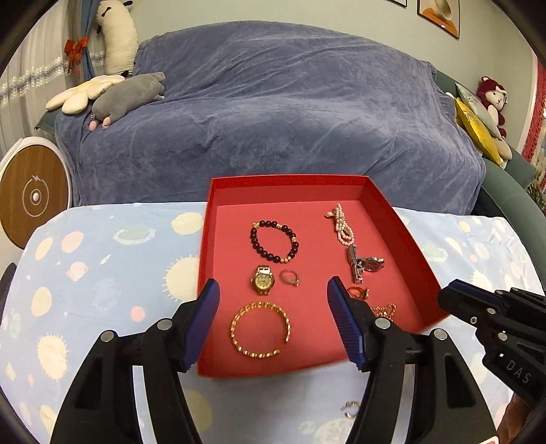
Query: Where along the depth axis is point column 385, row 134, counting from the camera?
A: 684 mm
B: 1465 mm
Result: A
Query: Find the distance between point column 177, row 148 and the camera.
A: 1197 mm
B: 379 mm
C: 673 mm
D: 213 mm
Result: C
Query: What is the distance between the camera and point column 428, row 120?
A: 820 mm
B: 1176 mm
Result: A
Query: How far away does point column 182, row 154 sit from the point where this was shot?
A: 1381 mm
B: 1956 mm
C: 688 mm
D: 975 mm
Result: C
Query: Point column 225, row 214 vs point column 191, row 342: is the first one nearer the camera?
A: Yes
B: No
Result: B
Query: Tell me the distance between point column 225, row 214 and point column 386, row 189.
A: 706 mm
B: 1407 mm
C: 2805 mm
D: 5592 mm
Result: A
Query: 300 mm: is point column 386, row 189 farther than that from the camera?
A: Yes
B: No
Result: A
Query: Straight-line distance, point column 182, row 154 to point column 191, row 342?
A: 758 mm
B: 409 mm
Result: A
